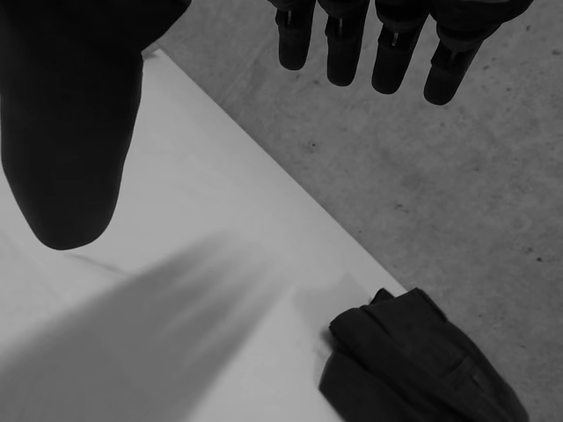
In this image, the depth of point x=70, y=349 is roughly 186mm.
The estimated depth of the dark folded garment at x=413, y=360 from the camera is 336mm.
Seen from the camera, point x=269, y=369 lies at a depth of 273mm.
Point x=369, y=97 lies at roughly 636mm from the camera.
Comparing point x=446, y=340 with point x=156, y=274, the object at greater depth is point x=446, y=340.
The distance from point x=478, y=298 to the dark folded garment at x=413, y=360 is 393mm.
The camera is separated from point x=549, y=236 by 588mm.
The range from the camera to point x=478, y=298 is 645mm.
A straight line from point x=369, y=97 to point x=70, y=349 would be 600mm long.
